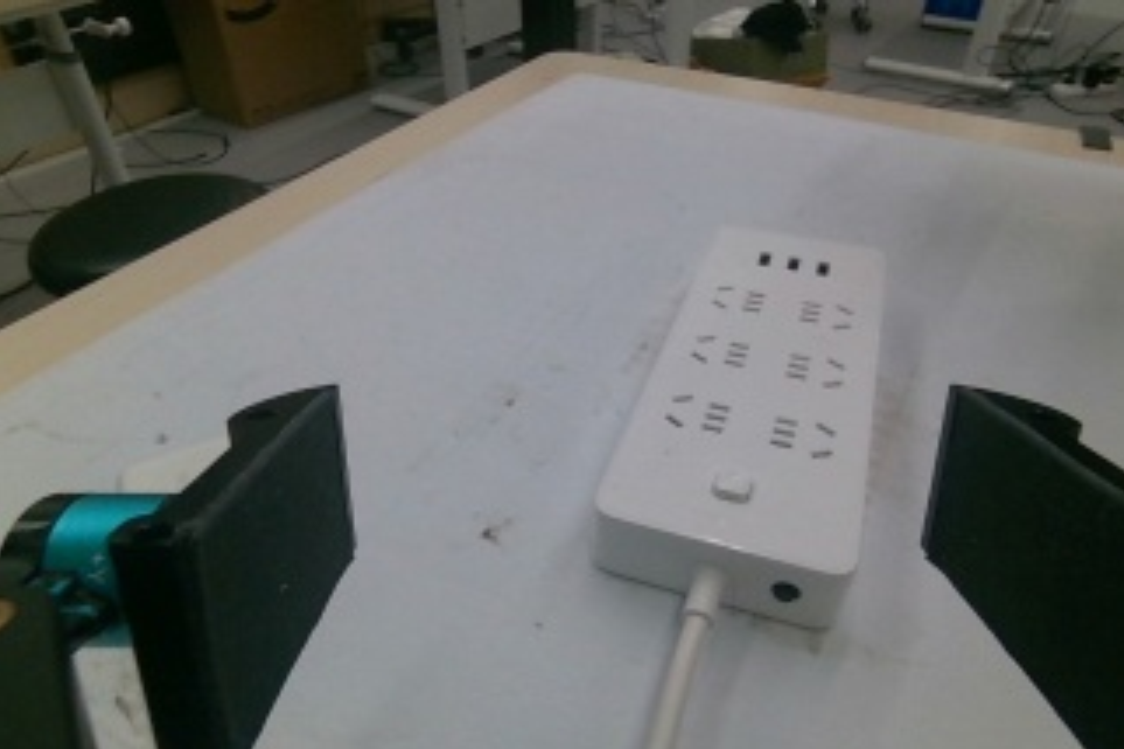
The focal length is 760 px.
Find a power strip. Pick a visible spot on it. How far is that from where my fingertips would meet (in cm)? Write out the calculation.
Where the fingertips would meet: at (635, 470), depth: about 11.4 cm
Power strip: at (747, 418), depth: about 28.6 cm
Ahead = object depth - fingertip depth = 28.6 - 11.4 = 17.2 cm
Right of the fingertips: about 5.7 cm
Down from the fingertips: about -0.8 cm
Distance = sqrt(ahead^2 + right^2 + down^2) = sqrt(17.2^2 + 5.7^2 + (-0.8)^2) = 18.1 cm
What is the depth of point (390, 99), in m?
2.684
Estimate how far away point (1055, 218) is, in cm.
47.1
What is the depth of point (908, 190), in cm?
50.0
